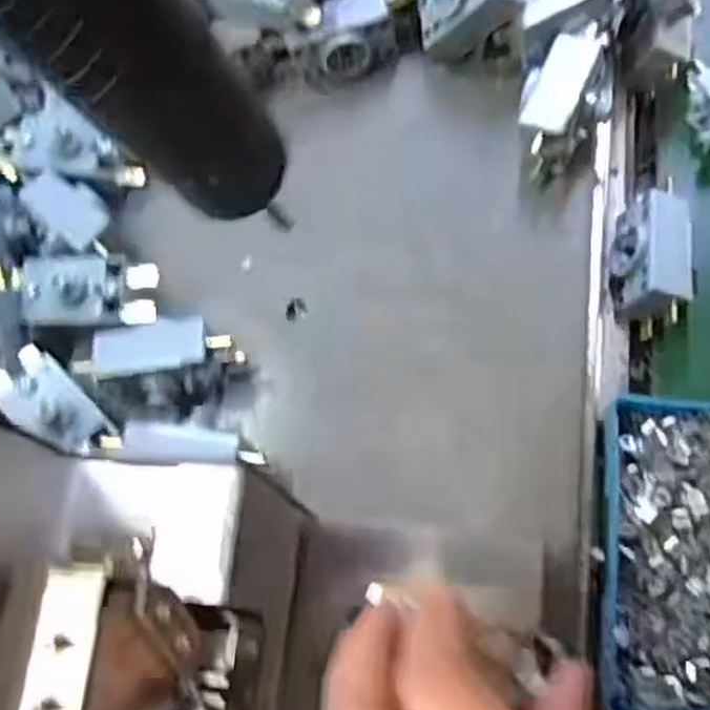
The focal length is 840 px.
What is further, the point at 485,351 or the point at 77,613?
the point at 485,351

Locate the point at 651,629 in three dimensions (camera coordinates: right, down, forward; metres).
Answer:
(0.108, 0.100, 0.296)

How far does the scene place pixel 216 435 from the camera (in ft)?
1.011

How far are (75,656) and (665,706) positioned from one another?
194mm

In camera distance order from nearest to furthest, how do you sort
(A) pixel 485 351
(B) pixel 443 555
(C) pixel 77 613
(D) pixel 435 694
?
(D) pixel 435 694 < (C) pixel 77 613 < (B) pixel 443 555 < (A) pixel 485 351

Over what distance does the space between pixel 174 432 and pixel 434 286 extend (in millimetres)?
118

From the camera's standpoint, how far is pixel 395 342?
1.096 ft

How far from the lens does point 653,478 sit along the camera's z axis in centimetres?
30.4

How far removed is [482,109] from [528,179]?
0.137ft

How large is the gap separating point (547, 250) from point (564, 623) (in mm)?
147

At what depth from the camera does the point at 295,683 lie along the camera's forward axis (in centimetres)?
26.8

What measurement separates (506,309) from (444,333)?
2.7cm

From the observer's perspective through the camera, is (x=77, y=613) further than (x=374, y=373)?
No

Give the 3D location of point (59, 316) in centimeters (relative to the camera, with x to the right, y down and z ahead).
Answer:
(-12.2, -1.5, 35.2)

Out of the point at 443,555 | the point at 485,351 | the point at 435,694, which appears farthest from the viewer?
the point at 485,351

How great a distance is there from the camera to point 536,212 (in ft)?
1.145

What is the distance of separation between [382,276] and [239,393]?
0.077 m

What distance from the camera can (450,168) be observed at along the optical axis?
0.364 meters

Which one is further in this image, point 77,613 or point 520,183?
point 520,183

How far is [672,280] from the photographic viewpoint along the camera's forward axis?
328mm

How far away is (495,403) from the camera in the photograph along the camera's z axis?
32.2 cm

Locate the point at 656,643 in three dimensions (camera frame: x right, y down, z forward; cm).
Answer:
(10.9, 10.4, 29.4)

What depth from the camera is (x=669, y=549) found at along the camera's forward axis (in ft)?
0.992
